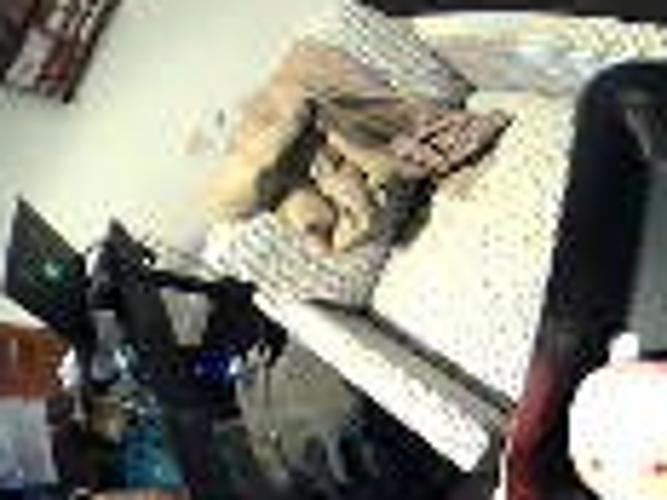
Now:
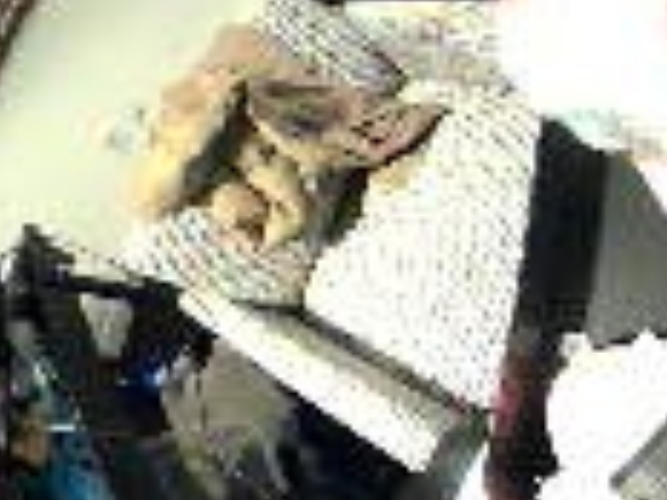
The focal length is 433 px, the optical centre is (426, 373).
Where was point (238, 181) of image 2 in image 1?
[310, 188]
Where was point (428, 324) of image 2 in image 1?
[487, 329]
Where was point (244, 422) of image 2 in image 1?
[310, 414]
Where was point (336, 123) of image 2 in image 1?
[404, 134]
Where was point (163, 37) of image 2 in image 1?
[242, 45]
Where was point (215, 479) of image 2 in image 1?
[278, 466]
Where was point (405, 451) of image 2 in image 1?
[458, 450]
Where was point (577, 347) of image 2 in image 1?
[613, 357]
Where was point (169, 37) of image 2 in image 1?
[248, 45]
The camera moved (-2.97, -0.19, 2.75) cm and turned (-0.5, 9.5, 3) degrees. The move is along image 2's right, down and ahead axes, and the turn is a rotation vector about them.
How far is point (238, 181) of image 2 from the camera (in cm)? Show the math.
Match in image 1: (310, 188)
Lens distortion: too large to triangulate
Depth by eye ≈ 70.8 cm
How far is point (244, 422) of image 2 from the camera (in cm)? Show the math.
Match in image 1: (310, 414)
Lens distortion: too large to triangulate
Depth by eye ≈ 107.3 cm
